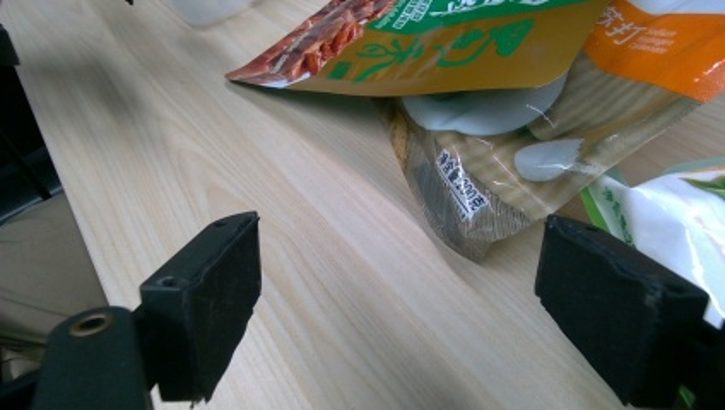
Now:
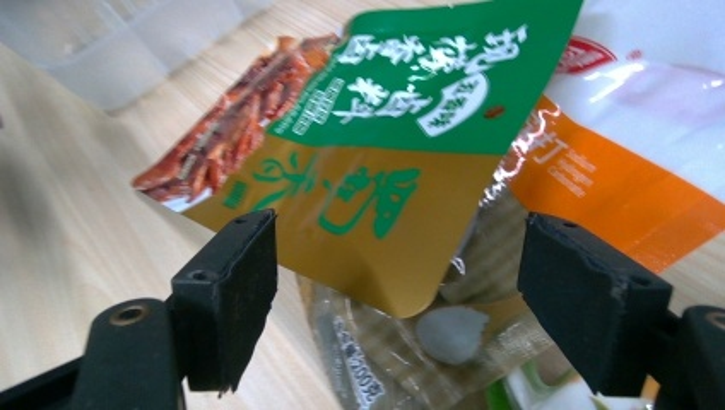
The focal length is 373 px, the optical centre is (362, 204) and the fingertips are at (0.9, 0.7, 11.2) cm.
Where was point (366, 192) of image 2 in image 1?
[482, 40]
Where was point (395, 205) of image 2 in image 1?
[513, 39]
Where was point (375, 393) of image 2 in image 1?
[479, 204]
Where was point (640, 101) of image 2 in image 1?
out of view
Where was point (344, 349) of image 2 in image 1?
[447, 176]
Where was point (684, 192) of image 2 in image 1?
out of view
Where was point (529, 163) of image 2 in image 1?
[610, 45]
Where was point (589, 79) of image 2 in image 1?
out of view
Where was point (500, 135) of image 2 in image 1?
out of view
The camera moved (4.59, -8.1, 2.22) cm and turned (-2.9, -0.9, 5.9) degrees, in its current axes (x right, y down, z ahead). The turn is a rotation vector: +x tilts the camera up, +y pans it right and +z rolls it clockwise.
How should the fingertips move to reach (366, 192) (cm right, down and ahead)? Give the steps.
Match in image 1: (482, 40)
Lens distortion: small
Without the rotation = (482, 40) rotated by (2.9, 0.9, -5.9) degrees = (473, 4)
Disparity in y = 4 - 192 = -188 px
Pixels from centre = 4 - 204 = -200 px
Depth = (focal length × move down - pixels from centre × move ahead) / disparity = (373 × (-8.1) - (-200) × 2.22) / (-188) = (-3021.3 - (-444)) / (-188) = -2577.3 / (-188) = 13.7 cm
Right of the camera = (x - centre x) × depth / focal length = (366 - 362) × 13.7 / 373 = 0.1 cm
Down from the camera = (y - centre y) × depth / focal length = (192 - 204) × 13.7 / 373 = -0.4 cm
From the fingertips = (right, down, depth) - fingertips = (0.1, -0.4, 13.7) - (0.9, 0.7, 11.2) = (-0.8, -1.1, 2.5) cm
If I closed now, would that point be between the fingertips? no
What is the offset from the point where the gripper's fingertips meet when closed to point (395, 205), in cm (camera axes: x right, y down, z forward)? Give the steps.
Match in image 1: (513, 39)
Lens distortion: small
Without the rotation = (513, 39) rotated by (2.9, 0.9, -5.9) degrees = (504, -1)
Disparity in y = -1 - 205 = -206 px
Pixels from centre = -1 - 204 = -205 px
Depth = (focal length × move down - pixels from centre × move ahead) / disparity = (373 × (-8.1) - (-205) × 2.22) / (-206) = (-3021.3 - (-455.1)) / (-206) = -2566.2 / (-206) = 12.5 cm
Right of the camera = (x - centre x) × depth / focal length = (395 - 362) × 12.5 / 373 = 1.1 cm
Down from the camera = (y - centre y) × depth / focal length = (205 - 204) × 12.5 / 373 = 0.0 cm
From the fingertips = (right, down, depth) - fingertips = (1.1, 0.0, 12.5) - (0.9, 0.7, 11.2) = (0.2, -0.7, 1.3) cm
If I closed now, would that point be between the fingertips? maybe
